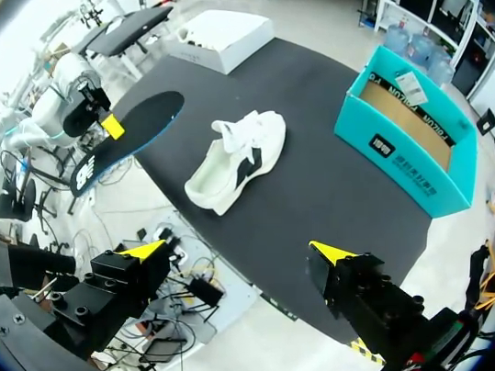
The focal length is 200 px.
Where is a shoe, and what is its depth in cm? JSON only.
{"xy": [232, 157], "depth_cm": 38.0}
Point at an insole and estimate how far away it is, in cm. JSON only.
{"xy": [148, 121], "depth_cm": 28.4}
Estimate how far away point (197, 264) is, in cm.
105.1
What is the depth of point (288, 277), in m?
0.379
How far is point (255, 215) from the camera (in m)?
0.440
